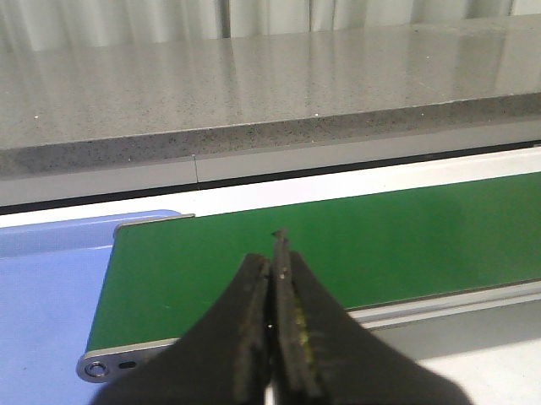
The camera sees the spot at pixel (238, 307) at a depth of 0.085 metres.
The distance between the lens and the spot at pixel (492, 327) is 0.366 metres.
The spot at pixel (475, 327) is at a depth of 0.368 metres.
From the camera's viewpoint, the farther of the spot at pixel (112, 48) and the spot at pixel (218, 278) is the spot at pixel (112, 48).
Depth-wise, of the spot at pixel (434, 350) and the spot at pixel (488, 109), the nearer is the spot at pixel (434, 350).
